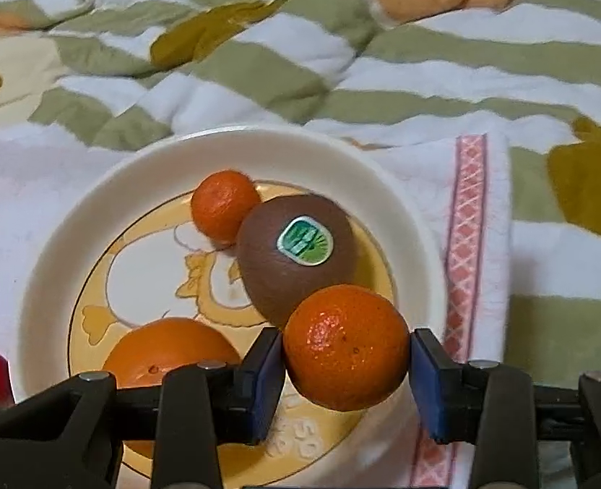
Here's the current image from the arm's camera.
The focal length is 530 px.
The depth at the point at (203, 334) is 200 mm.
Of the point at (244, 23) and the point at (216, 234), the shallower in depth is the point at (216, 234).
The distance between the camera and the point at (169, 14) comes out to 743 mm.
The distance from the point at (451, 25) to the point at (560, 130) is 276 mm.
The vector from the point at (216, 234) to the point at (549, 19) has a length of 590 mm.
